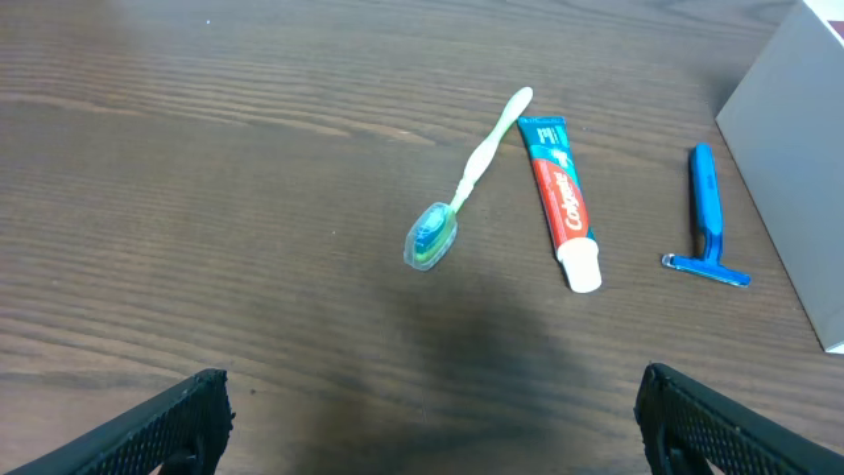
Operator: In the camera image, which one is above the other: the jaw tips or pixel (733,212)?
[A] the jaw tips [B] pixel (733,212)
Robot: [B]
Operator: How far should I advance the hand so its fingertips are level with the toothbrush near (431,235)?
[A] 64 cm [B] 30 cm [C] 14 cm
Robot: [C]
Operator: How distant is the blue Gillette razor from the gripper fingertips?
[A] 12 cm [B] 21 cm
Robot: [B]
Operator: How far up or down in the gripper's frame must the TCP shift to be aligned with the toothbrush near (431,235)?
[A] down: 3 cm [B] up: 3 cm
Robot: [A]
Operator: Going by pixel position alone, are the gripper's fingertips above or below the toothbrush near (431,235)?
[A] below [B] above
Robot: [A]
